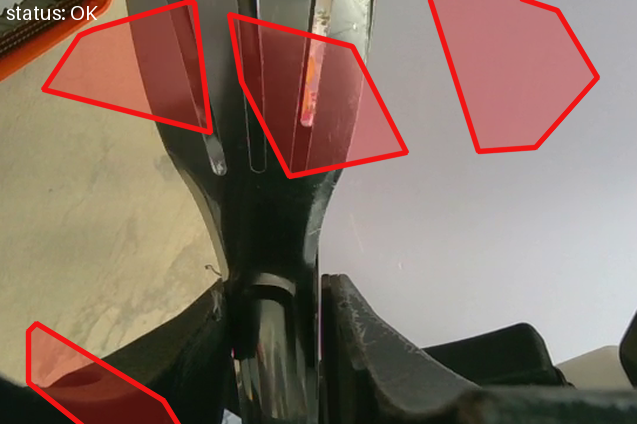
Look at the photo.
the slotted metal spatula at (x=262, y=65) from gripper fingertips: 2.8 in
